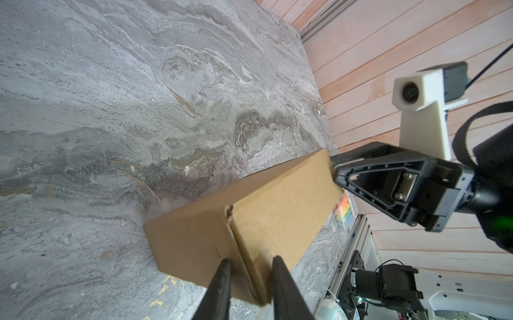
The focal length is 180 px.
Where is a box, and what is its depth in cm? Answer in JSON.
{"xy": [260, 219], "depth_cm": 9.7}
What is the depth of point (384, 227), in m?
0.706
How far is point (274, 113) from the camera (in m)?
0.422
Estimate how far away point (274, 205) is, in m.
0.108
